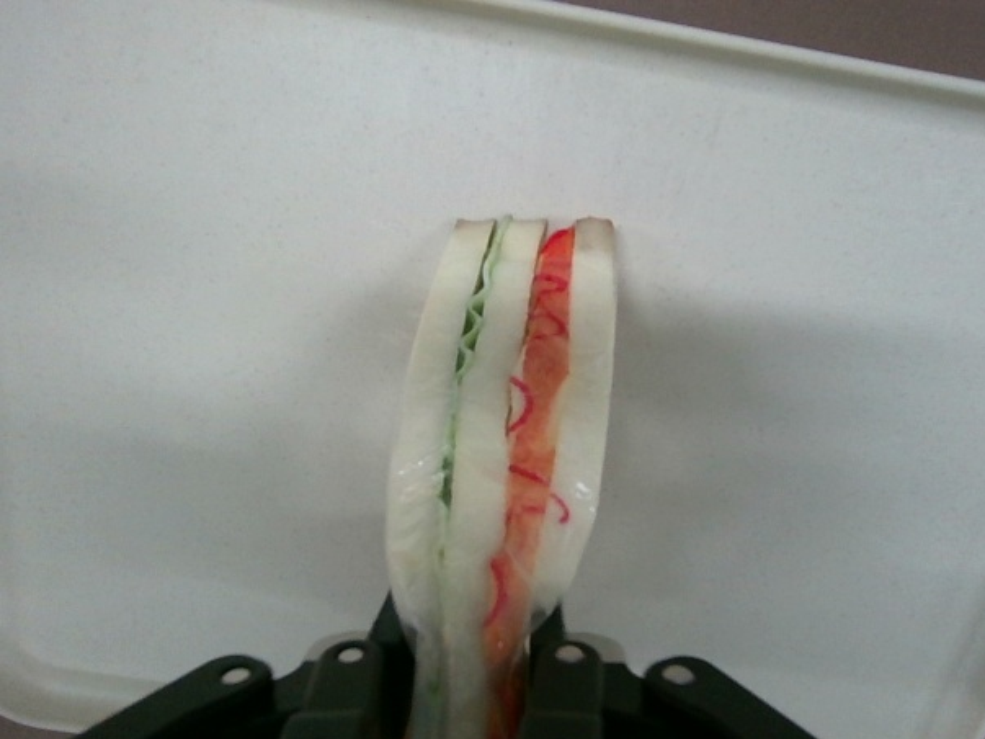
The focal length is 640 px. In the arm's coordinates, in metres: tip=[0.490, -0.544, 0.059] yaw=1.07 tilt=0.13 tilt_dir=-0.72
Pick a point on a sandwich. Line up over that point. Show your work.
Sandwich: pixel (508, 460)
Spot straight below the gripper: (480, 603)
Offset right in the image: about 0.009 m
Offset up in the image: about 0.047 m
Image right, in the arm's axes = (cos(yaw), sin(yaw)) = (cos(1.07), sin(1.07)) = (0.480, 0.877)
Image up, in the arm's axes = (-sin(yaw), cos(yaw)) = (-0.877, 0.480)
Move = offset right * image right + offset up * image up = 0.009 * (0.480, 0.877) + 0.047 * (-0.877, 0.480) = (-0.037, 0.030) m
Goal = tip + move = (0.490, -0.544) + (-0.037, 0.030) = (0.453, -0.514) m
Distance to move = sqrt((-0.037)^2 + 0.030^2) = 0.048 m
Lined up before the move (within 0.02 m)? 0.048 >= 0.02, so no
